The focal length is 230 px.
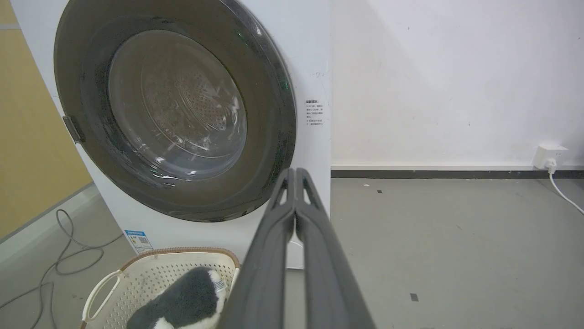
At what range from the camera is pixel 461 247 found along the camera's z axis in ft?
2.168

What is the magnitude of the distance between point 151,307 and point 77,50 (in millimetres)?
527

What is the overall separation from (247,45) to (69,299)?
86.5cm

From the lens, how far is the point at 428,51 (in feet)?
2.460

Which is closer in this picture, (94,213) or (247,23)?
(247,23)

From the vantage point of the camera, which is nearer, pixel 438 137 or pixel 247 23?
pixel 247 23

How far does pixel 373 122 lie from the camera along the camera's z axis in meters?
0.894

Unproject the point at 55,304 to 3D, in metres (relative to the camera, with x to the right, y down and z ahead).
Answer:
(-0.677, 0.409, 0.595)

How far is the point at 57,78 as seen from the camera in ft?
1.330

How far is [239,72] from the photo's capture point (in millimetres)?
365

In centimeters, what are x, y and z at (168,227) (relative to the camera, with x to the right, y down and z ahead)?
(-33.2, 17.5, 60.5)

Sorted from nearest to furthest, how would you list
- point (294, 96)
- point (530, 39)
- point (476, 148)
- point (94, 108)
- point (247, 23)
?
point (247, 23), point (294, 96), point (94, 108), point (530, 39), point (476, 148)

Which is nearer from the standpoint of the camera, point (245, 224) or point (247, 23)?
point (247, 23)

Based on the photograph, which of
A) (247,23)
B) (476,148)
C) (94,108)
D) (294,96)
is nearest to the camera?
(247,23)

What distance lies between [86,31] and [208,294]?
1.805ft

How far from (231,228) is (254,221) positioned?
73 millimetres

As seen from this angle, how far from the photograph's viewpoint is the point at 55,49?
378 mm

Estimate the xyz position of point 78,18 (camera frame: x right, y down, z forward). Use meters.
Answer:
(-0.351, -0.240, 0.347)

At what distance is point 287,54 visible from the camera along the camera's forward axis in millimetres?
357

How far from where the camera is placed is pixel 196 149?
520mm

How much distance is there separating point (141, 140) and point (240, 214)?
287 mm

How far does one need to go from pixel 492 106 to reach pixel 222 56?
0.967 m

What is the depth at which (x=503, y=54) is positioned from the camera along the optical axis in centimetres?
71.6
